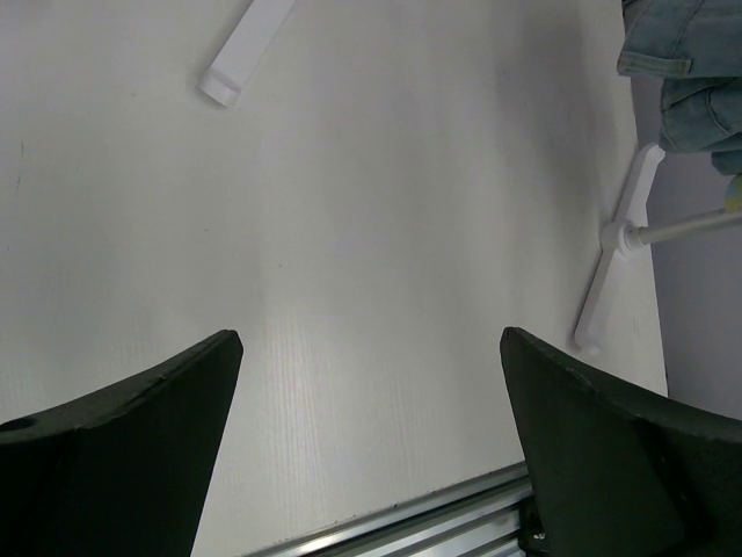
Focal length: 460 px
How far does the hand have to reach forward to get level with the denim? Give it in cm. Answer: 31.6
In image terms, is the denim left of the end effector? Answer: No.
